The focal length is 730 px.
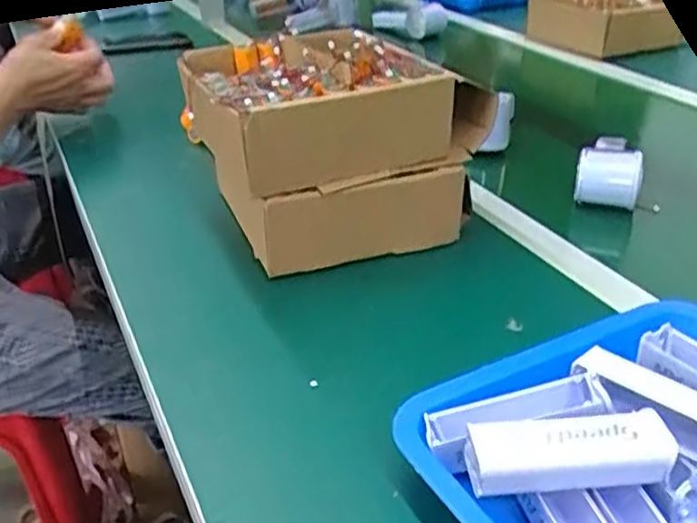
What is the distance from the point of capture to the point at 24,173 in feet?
6.320

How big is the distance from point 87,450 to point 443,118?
1.005 m

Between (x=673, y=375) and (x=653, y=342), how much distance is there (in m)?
0.022

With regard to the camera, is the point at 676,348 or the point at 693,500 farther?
the point at 676,348

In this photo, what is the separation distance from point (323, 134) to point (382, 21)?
108.5cm

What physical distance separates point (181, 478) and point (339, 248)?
65.3 cm

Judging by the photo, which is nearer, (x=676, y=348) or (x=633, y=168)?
(x=676, y=348)

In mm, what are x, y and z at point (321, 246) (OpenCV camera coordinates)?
(-23, -13, 629)

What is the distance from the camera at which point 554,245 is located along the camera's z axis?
71.4 cm

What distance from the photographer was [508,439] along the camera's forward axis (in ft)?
1.226

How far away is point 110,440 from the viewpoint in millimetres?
1388

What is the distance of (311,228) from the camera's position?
0.612 meters

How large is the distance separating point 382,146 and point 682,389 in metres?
0.306

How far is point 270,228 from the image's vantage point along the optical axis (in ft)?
1.948

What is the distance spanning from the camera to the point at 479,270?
0.709m

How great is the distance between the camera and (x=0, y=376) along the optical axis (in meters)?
0.911

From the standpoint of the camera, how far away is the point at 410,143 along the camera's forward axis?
0.632 metres

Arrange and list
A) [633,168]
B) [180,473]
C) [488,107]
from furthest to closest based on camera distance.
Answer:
1. [180,473]
2. [633,168]
3. [488,107]

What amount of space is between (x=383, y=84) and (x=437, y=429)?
29.6 cm

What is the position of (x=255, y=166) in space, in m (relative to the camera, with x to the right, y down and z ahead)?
(-0.074, -0.075, 0.579)

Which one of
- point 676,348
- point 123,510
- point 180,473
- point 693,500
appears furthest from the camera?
point 123,510

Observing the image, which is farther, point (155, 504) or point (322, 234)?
point (155, 504)

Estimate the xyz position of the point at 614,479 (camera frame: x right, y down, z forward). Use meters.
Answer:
(0.137, 0.112, 0.373)
